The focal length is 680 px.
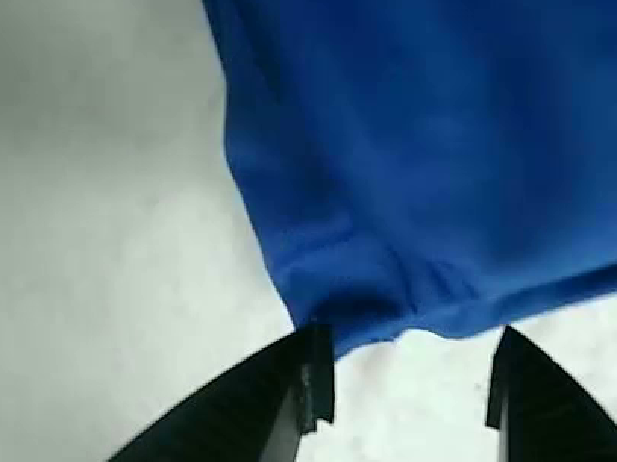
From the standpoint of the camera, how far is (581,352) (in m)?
0.175

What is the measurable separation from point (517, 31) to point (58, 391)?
6.41 inches

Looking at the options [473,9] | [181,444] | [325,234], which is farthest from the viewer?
[325,234]

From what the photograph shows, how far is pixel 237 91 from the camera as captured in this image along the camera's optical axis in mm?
157

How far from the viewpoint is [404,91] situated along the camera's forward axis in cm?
14.4

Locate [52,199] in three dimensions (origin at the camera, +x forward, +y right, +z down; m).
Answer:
(0.179, -0.064, -0.008)

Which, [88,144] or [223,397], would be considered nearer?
[223,397]

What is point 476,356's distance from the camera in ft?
0.595

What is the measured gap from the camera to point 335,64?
14.5cm

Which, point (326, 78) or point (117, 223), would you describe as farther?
point (117, 223)

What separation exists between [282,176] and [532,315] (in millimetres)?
71

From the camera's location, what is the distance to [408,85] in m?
0.143

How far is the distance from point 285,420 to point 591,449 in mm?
49

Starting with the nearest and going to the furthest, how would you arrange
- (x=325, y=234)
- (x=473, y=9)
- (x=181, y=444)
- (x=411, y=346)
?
(x=181, y=444), (x=473, y=9), (x=325, y=234), (x=411, y=346)

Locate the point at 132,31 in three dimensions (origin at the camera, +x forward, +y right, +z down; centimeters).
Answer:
(15.7, -3.8, -4.4)

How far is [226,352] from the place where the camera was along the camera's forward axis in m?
0.194

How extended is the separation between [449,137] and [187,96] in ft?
0.200

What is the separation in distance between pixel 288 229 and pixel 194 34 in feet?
0.157

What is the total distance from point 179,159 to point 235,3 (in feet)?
0.131

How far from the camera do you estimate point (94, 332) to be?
19.7 centimetres

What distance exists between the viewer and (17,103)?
169 mm

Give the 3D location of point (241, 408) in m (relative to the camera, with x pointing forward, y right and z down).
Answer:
(0.110, -0.011, 0.029)

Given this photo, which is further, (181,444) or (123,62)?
(123,62)
